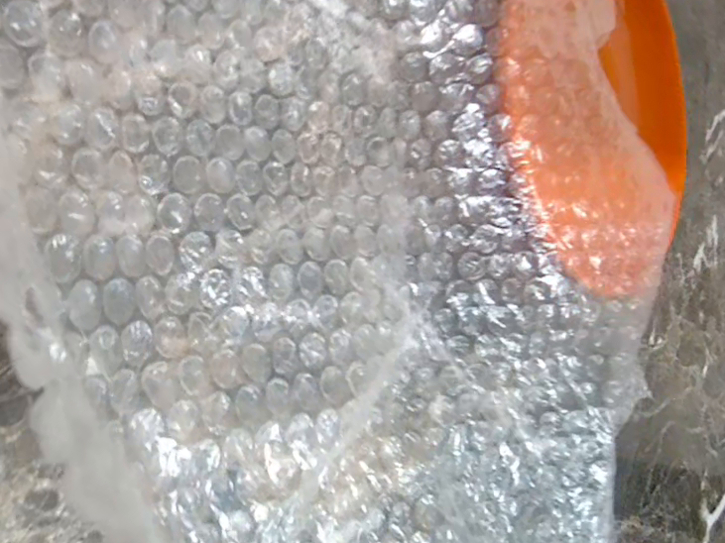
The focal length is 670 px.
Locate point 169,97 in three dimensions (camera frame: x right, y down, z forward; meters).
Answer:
(-0.048, -0.041, 0.160)

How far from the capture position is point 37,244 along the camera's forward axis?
13.2 cm

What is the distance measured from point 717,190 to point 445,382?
28.5 cm

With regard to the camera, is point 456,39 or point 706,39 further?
point 706,39

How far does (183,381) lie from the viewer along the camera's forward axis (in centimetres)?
16.4

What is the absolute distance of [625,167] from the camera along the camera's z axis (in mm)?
296

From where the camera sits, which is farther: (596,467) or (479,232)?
(596,467)

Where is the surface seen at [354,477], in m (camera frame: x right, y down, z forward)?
(-0.005, 0.057, 0.216)

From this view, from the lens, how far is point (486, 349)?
0.28 m

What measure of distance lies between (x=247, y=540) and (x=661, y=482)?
272 millimetres

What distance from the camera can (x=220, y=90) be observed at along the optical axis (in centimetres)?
17.3

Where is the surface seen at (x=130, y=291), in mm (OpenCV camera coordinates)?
(-54, 5, 151)

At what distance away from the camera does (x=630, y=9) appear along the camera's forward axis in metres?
0.34

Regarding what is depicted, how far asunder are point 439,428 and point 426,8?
0.14 meters

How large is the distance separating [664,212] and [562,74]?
0.08 meters

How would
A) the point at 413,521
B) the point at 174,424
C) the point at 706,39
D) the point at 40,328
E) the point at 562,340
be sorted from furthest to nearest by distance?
the point at 706,39 > the point at 562,340 > the point at 413,521 > the point at 174,424 > the point at 40,328

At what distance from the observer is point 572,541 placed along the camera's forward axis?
1.069 ft

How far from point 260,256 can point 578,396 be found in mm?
191

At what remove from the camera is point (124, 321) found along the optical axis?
0.493ft

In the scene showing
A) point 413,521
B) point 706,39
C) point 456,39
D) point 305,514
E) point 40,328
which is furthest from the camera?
point 706,39

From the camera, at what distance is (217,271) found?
17.3 centimetres

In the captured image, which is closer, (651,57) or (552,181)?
(552,181)

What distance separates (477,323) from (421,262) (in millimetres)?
39
